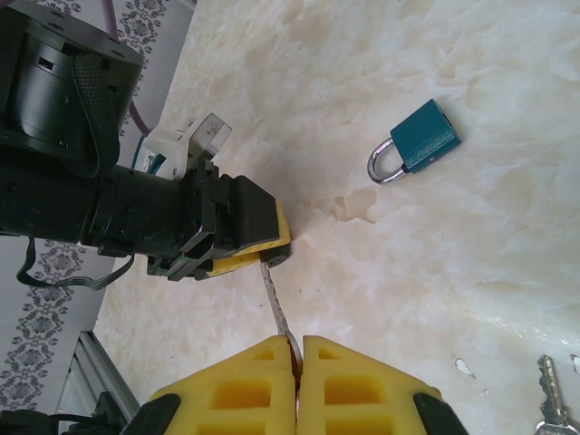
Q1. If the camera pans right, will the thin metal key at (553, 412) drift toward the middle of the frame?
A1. yes

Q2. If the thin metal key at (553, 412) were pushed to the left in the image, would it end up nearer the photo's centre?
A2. yes

